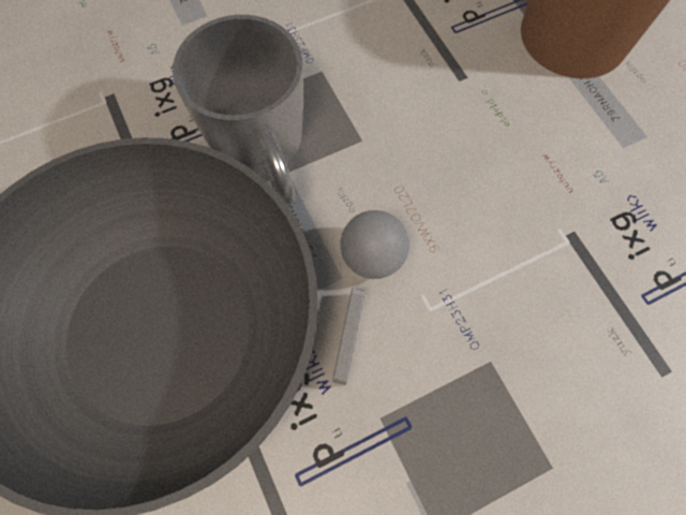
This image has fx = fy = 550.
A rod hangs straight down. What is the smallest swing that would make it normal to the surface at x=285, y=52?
87°
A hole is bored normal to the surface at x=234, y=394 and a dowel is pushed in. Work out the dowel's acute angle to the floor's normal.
34°
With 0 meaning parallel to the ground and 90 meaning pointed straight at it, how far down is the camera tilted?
69°
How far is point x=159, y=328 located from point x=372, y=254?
13.9 centimetres
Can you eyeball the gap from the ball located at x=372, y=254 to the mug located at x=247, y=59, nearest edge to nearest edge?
3.5 centimetres
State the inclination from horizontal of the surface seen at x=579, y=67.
87°
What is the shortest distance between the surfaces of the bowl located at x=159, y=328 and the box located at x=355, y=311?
2.7 centimetres
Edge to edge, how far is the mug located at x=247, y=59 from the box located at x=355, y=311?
6.3 centimetres
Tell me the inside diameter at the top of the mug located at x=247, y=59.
7.0 centimetres
